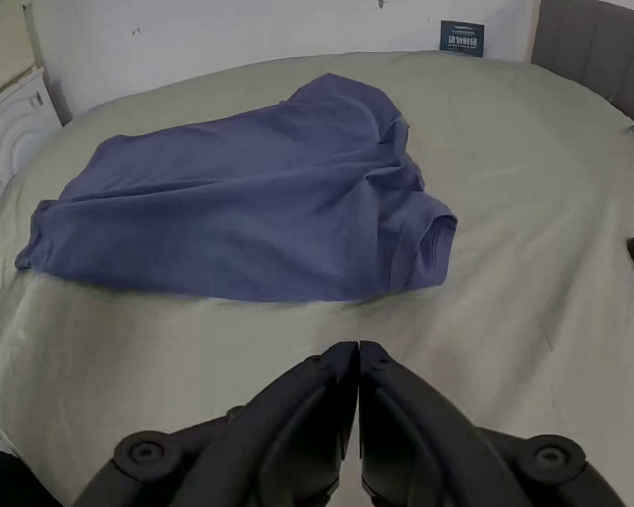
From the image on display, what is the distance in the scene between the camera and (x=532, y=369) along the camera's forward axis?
0.15 metres

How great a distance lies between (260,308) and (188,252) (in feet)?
0.29

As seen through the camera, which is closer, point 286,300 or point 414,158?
point 286,300

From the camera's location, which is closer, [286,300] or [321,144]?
[286,300]

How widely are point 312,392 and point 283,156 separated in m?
0.31

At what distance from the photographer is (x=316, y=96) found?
36.7 cm

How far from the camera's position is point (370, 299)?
0.21m

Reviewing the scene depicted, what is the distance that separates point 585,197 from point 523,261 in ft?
0.51

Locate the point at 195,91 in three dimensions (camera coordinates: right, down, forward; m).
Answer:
(-0.373, -0.458, 0.681)

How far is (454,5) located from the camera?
616 mm

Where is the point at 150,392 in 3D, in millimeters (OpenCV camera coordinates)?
(-142, 118, 192)

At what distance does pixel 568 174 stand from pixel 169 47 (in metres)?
1.29

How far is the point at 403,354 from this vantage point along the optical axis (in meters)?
0.18

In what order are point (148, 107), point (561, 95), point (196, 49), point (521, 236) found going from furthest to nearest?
point (196, 49)
point (148, 107)
point (561, 95)
point (521, 236)

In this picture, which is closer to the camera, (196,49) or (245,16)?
(245,16)

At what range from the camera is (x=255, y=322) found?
0.720ft

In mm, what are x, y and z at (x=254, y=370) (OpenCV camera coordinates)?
(-48, 87, 195)

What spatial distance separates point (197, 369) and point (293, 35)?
1.03 meters

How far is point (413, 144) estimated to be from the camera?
32.7cm

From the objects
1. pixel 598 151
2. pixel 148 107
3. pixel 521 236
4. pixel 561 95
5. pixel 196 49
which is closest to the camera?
pixel 521 236

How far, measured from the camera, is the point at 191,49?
0.82 m

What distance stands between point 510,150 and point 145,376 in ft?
1.59

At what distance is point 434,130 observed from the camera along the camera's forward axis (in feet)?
1.13
